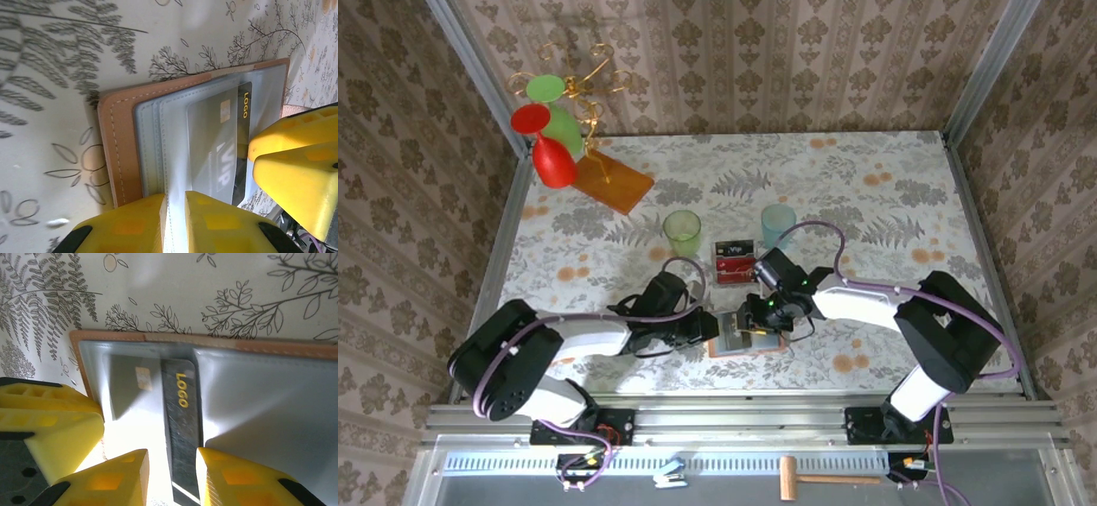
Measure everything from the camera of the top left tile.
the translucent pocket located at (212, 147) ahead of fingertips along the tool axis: 2.7 centimeters
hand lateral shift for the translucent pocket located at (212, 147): right by 2.1 centimeters
